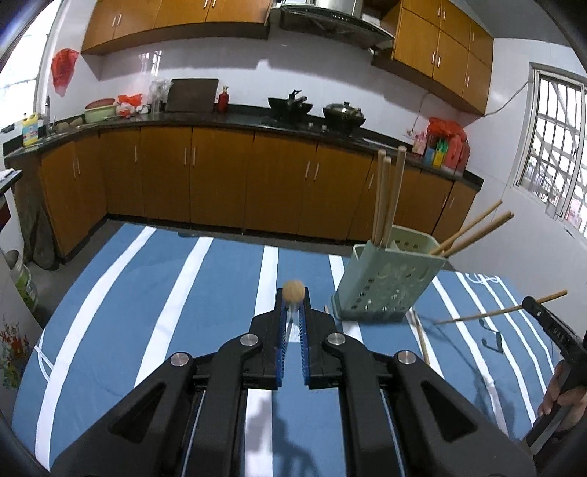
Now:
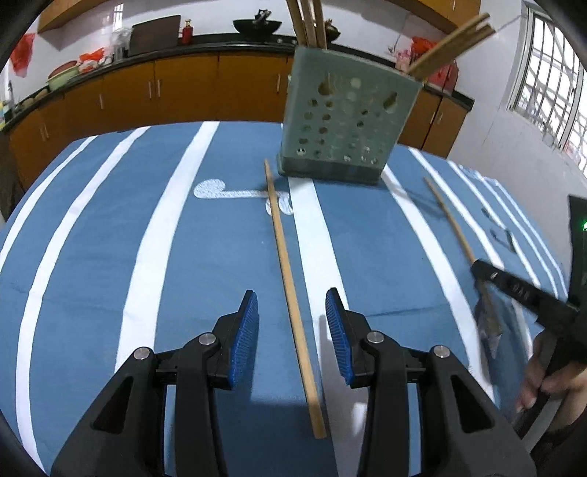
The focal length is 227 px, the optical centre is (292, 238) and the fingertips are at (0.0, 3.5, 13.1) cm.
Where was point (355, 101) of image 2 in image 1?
[399, 278]
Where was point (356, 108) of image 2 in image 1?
[398, 281]
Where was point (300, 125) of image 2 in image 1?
[359, 292]
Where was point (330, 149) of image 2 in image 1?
[375, 304]
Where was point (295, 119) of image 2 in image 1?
[356, 288]
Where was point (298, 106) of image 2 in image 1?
[361, 282]
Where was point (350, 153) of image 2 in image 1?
[388, 305]
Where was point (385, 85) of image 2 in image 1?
[422, 266]
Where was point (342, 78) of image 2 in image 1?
[395, 265]
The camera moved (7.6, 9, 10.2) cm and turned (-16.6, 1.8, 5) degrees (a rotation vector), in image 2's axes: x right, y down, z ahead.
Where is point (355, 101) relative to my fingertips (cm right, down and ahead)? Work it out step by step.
In image 1: (399, 278)
Lens distortion: too large to triangulate
Depth by eye ≈ 18.3 cm
Right of the camera ≈ 6.0 cm
Down from the camera ≈ -13.0 cm
Offset = (right, down, depth) − fingertips = (6.0, -13.0, 18.3) − (0.0, 3.5, 13.1) = (6.0, -16.5, 5.2) cm
Would the fingertips close on that exact spot? no
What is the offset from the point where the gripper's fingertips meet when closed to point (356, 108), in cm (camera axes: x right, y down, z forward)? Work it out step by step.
In image 1: (398, 281)
Lens distortion: too large to triangulate
Depth by eye ≈ 18.9 cm
Right of the camera ≈ 6.2 cm
Down from the camera ≈ -12.6 cm
Offset = (right, down, depth) − fingertips = (6.2, -12.6, 18.9) − (0.0, 3.5, 13.1) = (6.2, -16.1, 5.8) cm
Would the fingertips close on that exact spot? no
